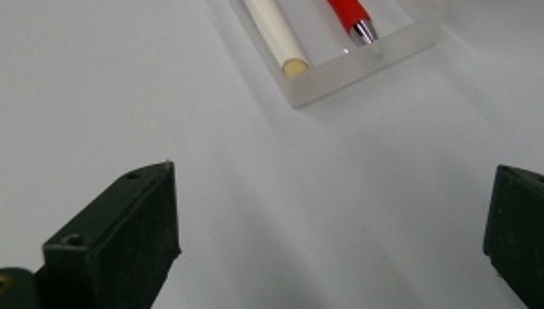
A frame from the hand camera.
For this image, determine the depth of the surface at x=400, y=149. Answer in inches. -> 5.9in.
the surface at x=96, y=217 further than 2in from cam -> Yes.
Work out how far the surface at x=413, y=161 is from the camera's viewpoint. Answer in inches. -> 5.7in.
Could you check which is nearer to the camera, the surface at x=467, y=302 or the surface at x=277, y=106? -> The surface at x=467, y=302.
What depth does the camera see the surface at x=270, y=106 at in inches? -> 6.6in.
Estimate how far from the lens the surface at x=326, y=98 is. Answer in inches. -> 6.5in.
What's the as-the-crow-flies distance from the surface at x=326, y=98 to the surface at x=277, y=106 in inches? -> 0.8in.
